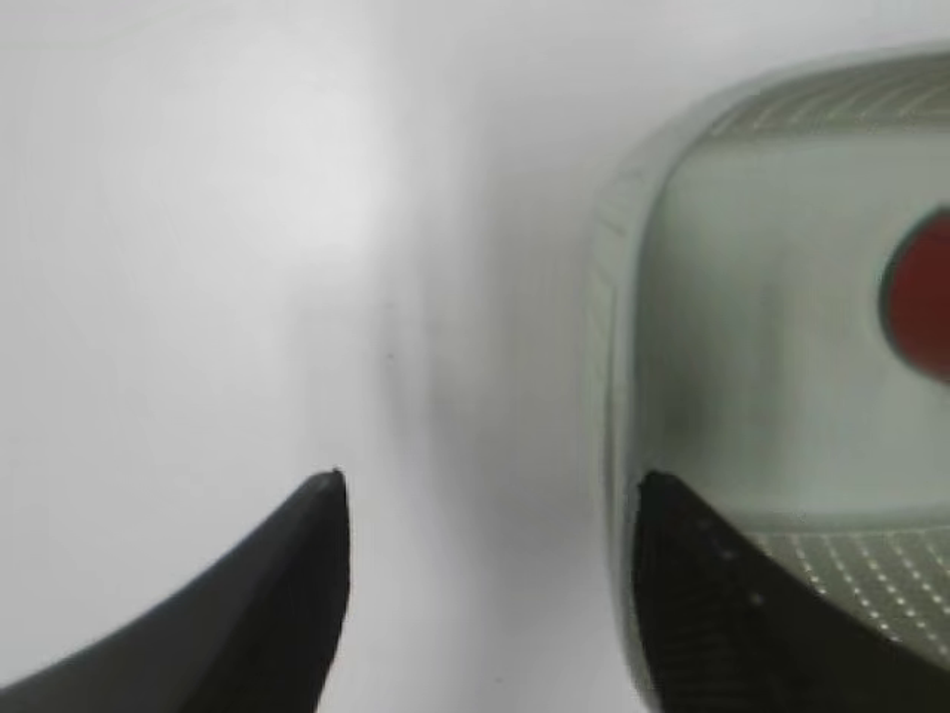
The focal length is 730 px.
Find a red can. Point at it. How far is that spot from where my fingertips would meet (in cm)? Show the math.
Where the fingertips would meet: pixel (492, 533), depth ≈ 12.0 cm
Red can: pixel (924, 299), depth ≈ 22.1 cm
Forward = object depth - fingertip depth = 22.1 - 12.0 = 10.1 cm
Right of the fingertips ≈ 13.1 cm
Down from the fingertips ≈ -4.4 cm
Distance = √(forward² + right² + down²) = √(10.1² + 13.1² + (-4.4)²) = 17.1 cm
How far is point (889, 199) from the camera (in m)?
0.225
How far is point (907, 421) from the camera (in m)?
0.242
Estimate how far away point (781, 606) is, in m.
0.079
